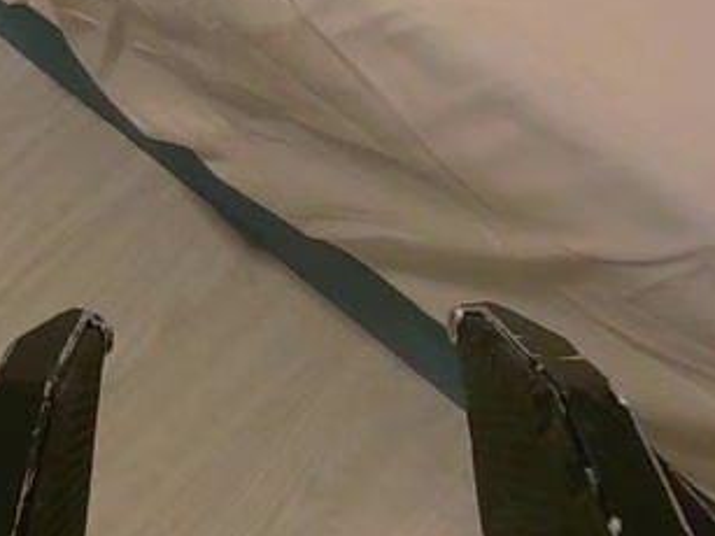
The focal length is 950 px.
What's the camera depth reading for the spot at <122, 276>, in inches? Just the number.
33.1
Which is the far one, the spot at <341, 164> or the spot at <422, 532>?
spot at <422, 532>
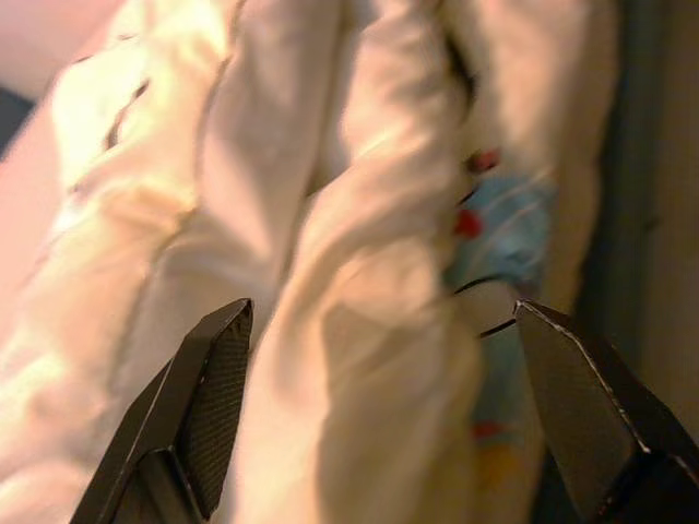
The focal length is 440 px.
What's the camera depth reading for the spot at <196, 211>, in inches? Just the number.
5.9
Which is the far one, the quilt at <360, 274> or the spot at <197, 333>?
quilt at <360, 274>
